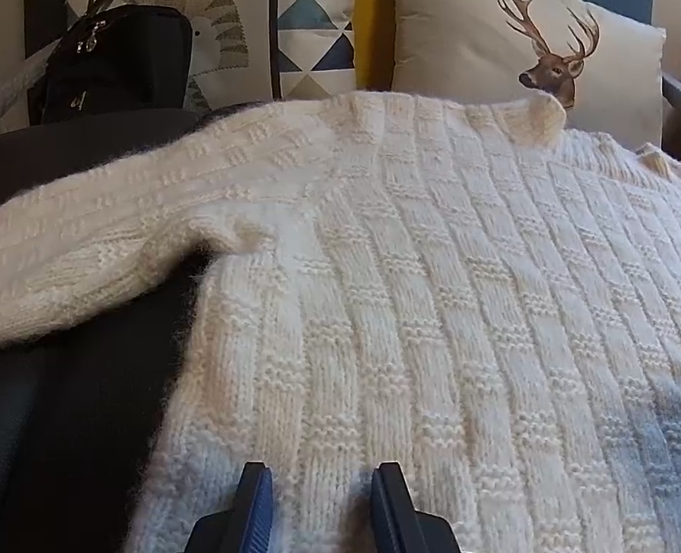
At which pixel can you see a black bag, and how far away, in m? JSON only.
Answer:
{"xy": [118, 63], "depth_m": 0.554}

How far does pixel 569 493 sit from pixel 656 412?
56 mm

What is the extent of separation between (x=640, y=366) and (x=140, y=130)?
335mm

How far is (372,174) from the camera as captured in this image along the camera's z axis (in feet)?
0.748

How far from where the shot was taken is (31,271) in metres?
0.160

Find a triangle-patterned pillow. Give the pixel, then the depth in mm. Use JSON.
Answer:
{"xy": [293, 17], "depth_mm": 614}

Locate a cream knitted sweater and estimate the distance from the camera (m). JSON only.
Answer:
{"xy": [478, 306], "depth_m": 0.167}

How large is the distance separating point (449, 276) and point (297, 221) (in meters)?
0.065

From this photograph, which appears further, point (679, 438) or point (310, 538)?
point (679, 438)

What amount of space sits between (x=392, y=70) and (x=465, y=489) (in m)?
0.773

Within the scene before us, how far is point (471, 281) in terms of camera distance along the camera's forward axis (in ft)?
0.582

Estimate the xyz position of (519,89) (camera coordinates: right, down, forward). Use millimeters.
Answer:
(274, -297, 647)

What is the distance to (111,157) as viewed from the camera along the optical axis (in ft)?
0.909

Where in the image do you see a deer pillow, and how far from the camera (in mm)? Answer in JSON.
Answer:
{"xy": [539, 48], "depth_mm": 620}

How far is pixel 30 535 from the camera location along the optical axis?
4.01 inches

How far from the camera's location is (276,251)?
0.557ft

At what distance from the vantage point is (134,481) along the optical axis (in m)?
0.119

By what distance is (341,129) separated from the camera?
258mm

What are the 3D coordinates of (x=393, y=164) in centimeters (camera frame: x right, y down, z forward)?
(2.7, -5.8, 23.7)

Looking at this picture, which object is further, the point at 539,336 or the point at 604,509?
the point at 539,336

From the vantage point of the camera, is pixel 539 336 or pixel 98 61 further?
pixel 98 61
